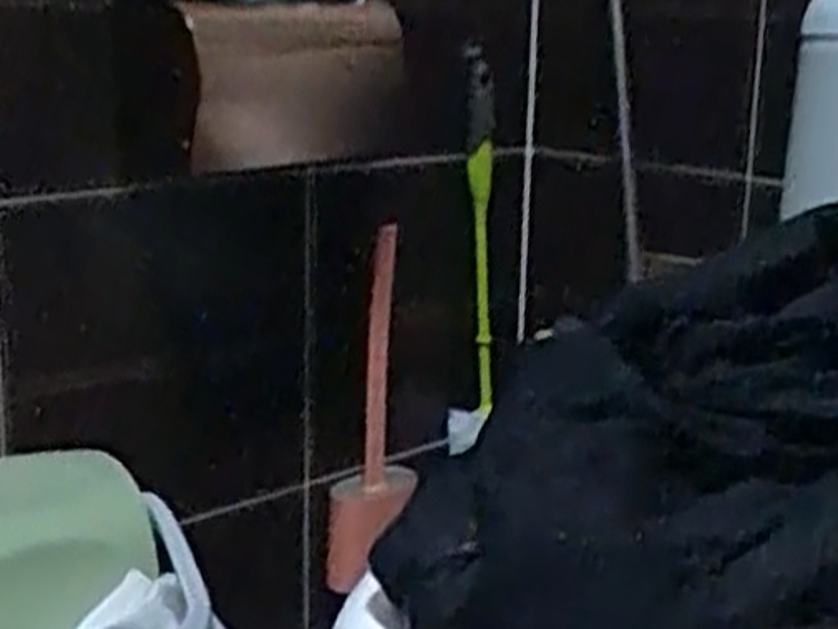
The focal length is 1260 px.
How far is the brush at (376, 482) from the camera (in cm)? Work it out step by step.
Opposite edges: (397, 225), (330, 591)
Real size across the view ~ 36.4 cm
Size in the image = sqrt((397 - 330)**2 + (591 - 225)**2) = 372 px
Distance = focal length * real size / size in the image = 1260 * 36.4 / 372 = 123.3 cm
